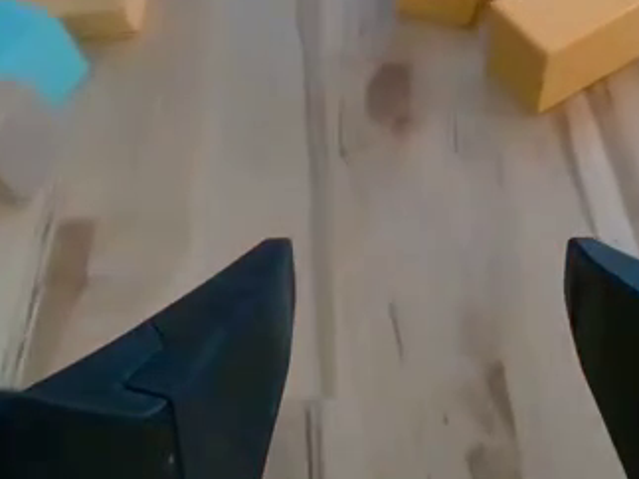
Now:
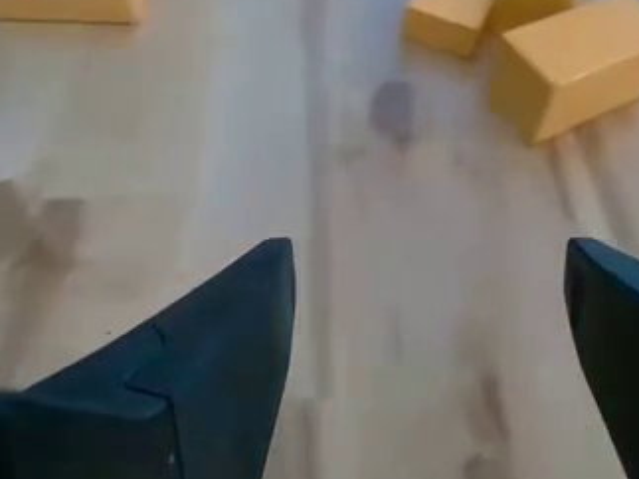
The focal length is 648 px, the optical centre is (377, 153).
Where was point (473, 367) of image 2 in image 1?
[477, 355]
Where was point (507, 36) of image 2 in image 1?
[498, 4]
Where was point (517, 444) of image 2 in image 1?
[523, 432]
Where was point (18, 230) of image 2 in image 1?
[34, 256]
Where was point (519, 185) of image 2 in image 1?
[523, 158]
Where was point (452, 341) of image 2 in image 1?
[454, 330]
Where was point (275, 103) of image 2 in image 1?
[272, 100]
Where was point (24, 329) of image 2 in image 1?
[46, 350]
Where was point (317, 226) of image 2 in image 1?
[317, 222]
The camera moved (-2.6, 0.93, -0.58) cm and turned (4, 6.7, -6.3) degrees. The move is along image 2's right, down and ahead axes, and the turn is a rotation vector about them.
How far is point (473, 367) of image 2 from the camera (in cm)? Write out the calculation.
Same point in image 1: (477, 355)
Lens distortion: small
Corrected for the turn = (477, 355) rotated by (-4, -6.7, 6.3) degrees = (377, 409)
Parallax in x = 377 - 473 = -96 px
Pixels from centre = 377 - 377 = 0 px
Depth = (focal length * move right - pixels from centre * move ahead) / parallax = (648 * (-2.6) - 0 * (-0.58)) / (-96) = (-1684.8 - 0) / (-96) = -1684.8 / (-96) = 17.6 cm
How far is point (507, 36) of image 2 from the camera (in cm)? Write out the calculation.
Same point in image 1: (498, 4)
Lens distortion: small
Corrected for the turn = (498, 4) rotated by (-4, -6.7, 6.3) degrees = (433, 62)
Parallax in x = 433 - 507 = -74 px
Pixels from centre = 433 - 377 = 56 px
Depth = (focal length * move right - pixels from centre * move ahead) / parallax = (648 * (-2.6) - 56 * (-0.58)) / (-74) = (-1684.8 - (-32.48)) / (-74) = -1652.32 / (-74) = 22.3 cm
